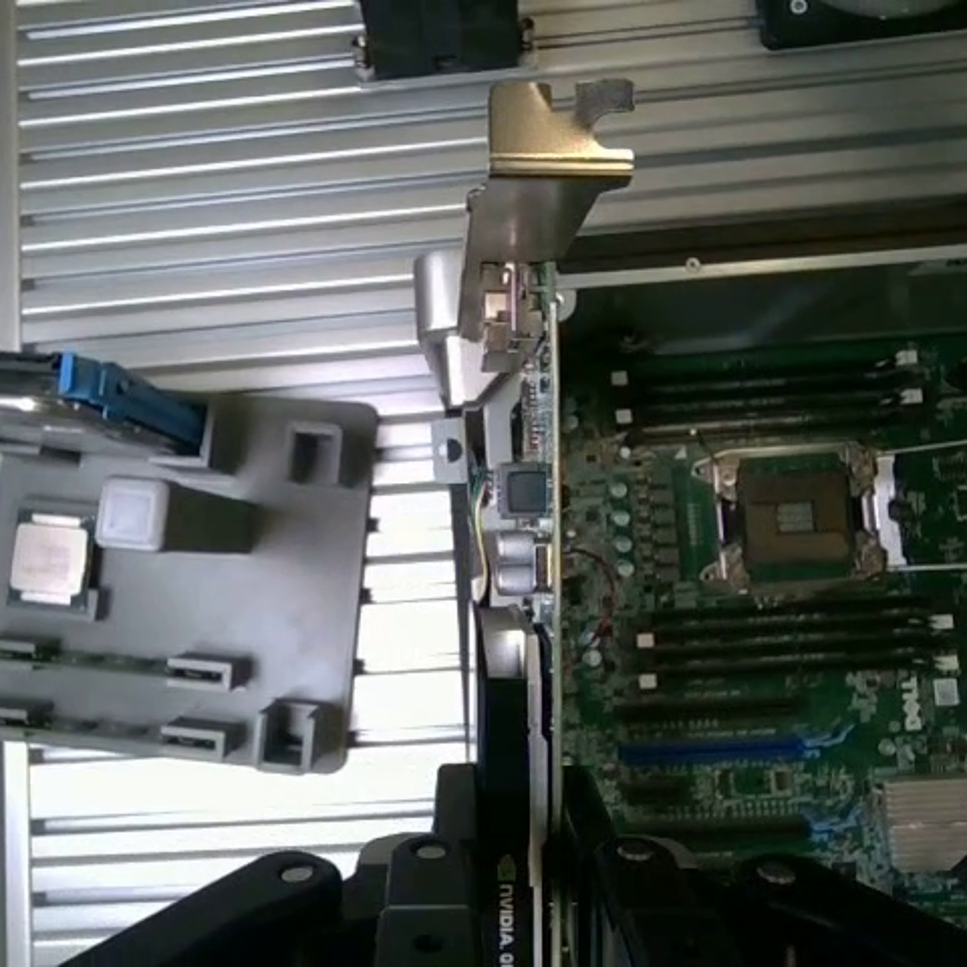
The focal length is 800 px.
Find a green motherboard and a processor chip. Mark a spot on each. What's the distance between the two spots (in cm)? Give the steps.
Green motherboard: pixel (861, 685), depth: about 40.6 cm
Processor chip: pixel (49, 557), depth: about 44.1 cm
Difference across the image: about 44.1 cm
Depth difference = 44.1 - 40.6 = 3.5 cm
Total distance = sqrt(difference across the image^2 + depth difference^2) = sqrt(44.1^2 + 3.5^2) = 44.2 cm
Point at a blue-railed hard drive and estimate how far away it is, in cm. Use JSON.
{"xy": [15, 377], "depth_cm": 30.7}
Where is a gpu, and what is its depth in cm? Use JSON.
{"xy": [520, 494], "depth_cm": 13.1}
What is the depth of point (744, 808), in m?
0.405
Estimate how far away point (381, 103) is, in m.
0.469
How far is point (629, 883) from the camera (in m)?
0.092
